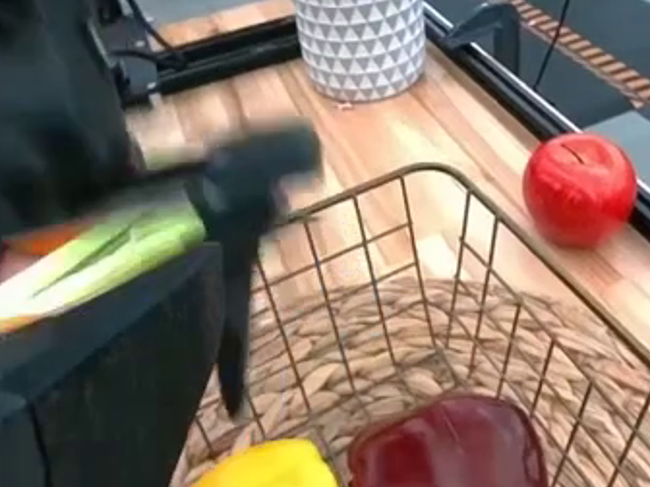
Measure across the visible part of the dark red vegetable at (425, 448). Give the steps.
Physical span: about 8.6 cm
Edge pixels: (351, 448), (540, 448)
Span in the image = 540 - 351 = 189 px
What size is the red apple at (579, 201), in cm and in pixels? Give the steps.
Physical span: about 8.1 cm
Edge pixels: (579, 134), (579, 246)
Span in the image = 246 - 134 = 112 px
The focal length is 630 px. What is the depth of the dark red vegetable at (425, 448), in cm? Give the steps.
Distance = focal length * physical span / span in the image = 630 * 8.6 / 189 = 28.7 cm
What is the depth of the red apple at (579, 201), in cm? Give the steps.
Distance = focal length * physical span / span in the image = 630 * 8.1 / 112 = 45.6 cm
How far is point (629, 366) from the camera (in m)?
0.376
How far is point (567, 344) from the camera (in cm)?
39.0
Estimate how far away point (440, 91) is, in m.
0.643
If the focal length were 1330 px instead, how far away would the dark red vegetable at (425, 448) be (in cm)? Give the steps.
Distance = focal length * physical span / span in the image = 1330 * 8.6 / 189 = 60.5 cm
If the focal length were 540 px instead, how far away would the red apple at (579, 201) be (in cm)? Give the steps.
Distance = focal length * physical span / span in the image = 540 * 8.1 / 112 = 39.1 cm
